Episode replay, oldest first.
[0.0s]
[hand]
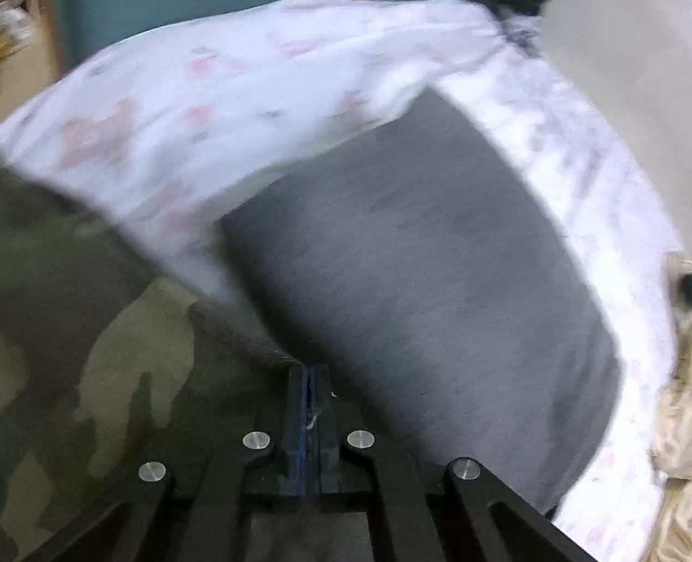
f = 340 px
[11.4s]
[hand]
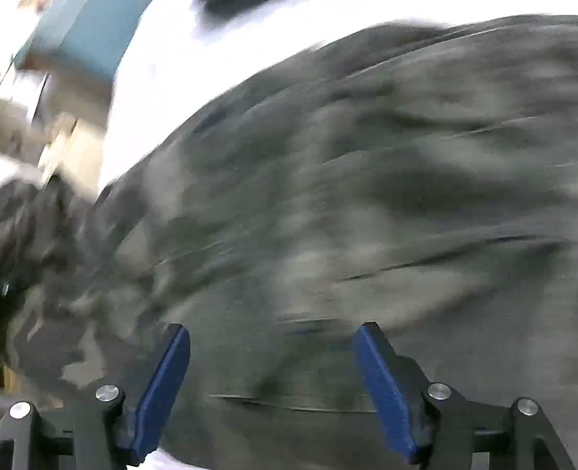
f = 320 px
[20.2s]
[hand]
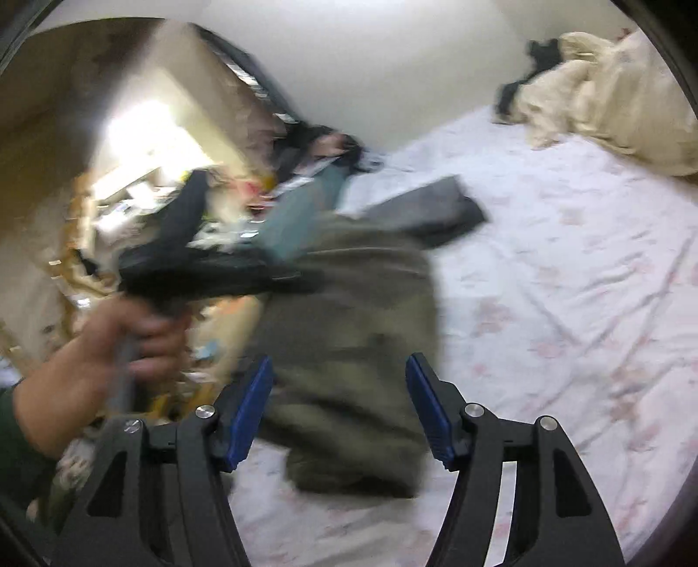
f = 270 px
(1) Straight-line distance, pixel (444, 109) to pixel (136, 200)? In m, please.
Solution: Just about 3.112 m.
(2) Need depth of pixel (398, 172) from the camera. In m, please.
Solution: Its depth is about 1.036 m.
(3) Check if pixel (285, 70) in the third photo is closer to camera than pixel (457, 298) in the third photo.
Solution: No
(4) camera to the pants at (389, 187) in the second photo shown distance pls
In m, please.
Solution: Roughly 0.180 m from the viewpoint.
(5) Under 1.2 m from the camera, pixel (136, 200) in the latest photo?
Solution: No
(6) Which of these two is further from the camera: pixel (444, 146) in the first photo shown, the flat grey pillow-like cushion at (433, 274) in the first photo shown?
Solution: Pixel (444, 146) in the first photo shown, by depth.
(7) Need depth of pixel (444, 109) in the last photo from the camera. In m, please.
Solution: About 1.249 m from the camera.
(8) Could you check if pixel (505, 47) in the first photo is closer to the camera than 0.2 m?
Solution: No
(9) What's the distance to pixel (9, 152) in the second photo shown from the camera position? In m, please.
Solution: About 1.916 m.
